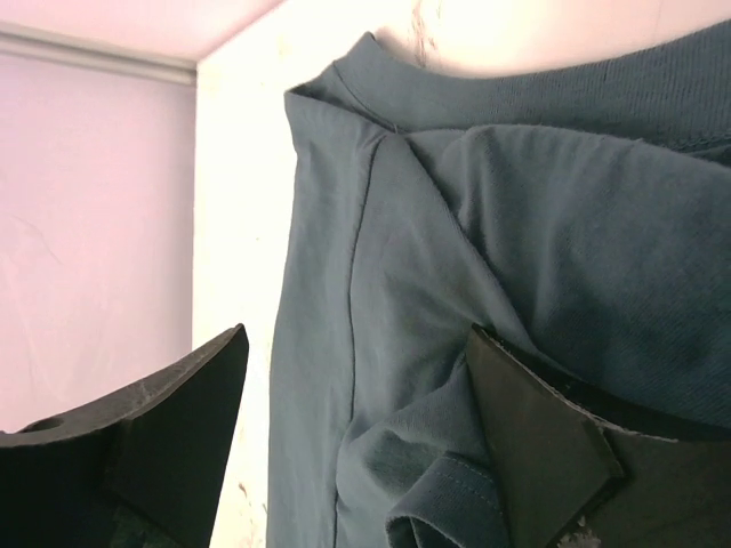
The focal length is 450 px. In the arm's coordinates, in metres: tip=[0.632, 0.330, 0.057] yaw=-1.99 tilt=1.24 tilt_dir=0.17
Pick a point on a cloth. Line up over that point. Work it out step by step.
Cloth: at (546, 210)
Where the gripper would land: (404, 334)
Gap right in the picture ≈ 0.056 m
Gap up in the picture ≈ 0.036 m
Picture right, in the arm's axes = (cos(yaw), sin(yaw)) = (cos(-1.99), sin(-1.99)) = (-0.407, -0.913)
Picture up, in the arm's axes = (-sin(yaw), cos(yaw)) = (0.913, -0.407)
Move = gap right × picture right + gap up × picture up = 0.056 × (-0.407, -0.913) + 0.036 × (0.913, -0.407) = (0.010, -0.066) m
Target = tip + move = (0.632, 0.330) + (0.010, -0.066) = (0.642, 0.264) m
Length of the move = √(0.010² + (-0.066)²) = 0.067 m
Lined up already (within 0.02 m)? 0.067 ≥ 0.02, so no
